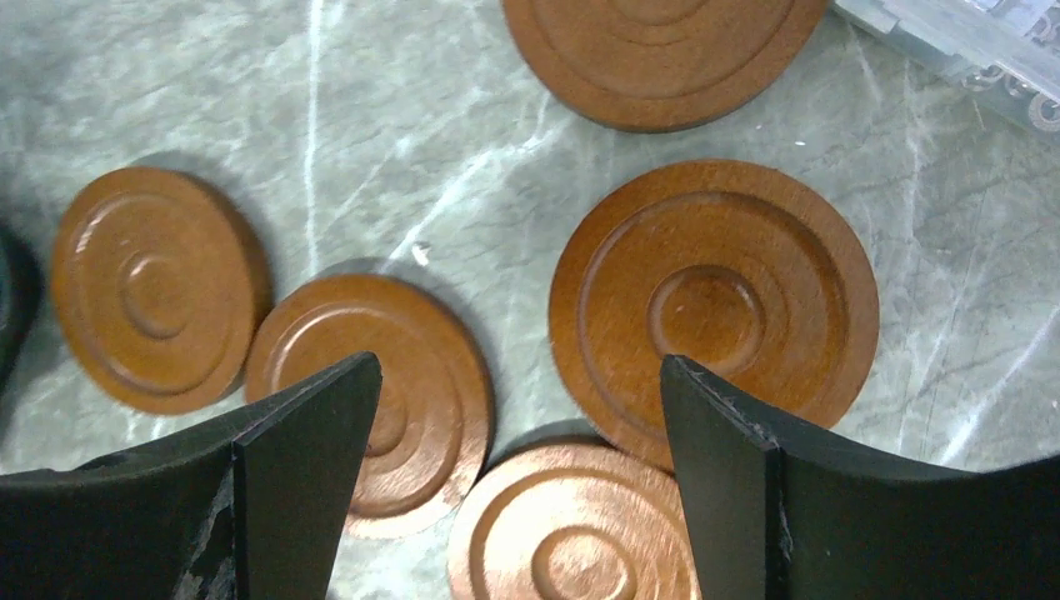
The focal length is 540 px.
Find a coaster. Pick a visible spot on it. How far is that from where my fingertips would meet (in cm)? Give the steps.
Where the fingertips would meet: at (518, 366), depth: about 14.9 cm
Coaster: at (715, 271), depth: about 18.9 cm
Forward = object depth - fingertip depth = 18.9 - 14.9 = 4.0 cm
Right of the fingertips: about 6.7 cm
Down from the fingertips: about -2.8 cm
Straight-line distance = sqrt(forward^2 + right^2 + down^2) = sqrt(4.0^2 + 6.7^2 + (-2.8)^2) = 8.3 cm
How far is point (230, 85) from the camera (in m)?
0.23
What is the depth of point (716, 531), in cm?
10.3
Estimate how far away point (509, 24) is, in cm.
19.0
